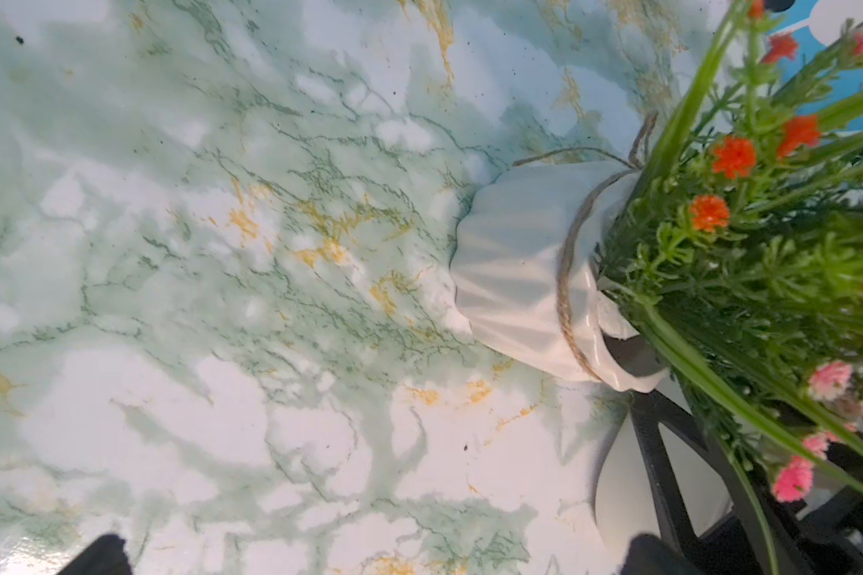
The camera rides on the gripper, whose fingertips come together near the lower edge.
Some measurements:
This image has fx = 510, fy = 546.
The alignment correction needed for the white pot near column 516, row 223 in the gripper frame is 6.5 cm right and 0.8 cm up.
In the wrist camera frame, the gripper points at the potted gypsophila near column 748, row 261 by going up.
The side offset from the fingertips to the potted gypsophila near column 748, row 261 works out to 10.7 cm right.
